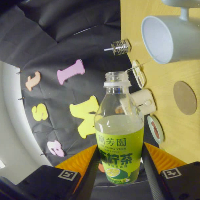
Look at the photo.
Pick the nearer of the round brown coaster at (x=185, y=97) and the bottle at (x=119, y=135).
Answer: The bottle
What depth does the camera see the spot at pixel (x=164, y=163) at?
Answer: 72 mm
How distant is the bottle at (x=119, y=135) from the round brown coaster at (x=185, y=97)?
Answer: 279 mm
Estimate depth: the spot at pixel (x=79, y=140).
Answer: 937 mm
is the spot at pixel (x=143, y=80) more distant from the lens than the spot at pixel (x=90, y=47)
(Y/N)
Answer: N
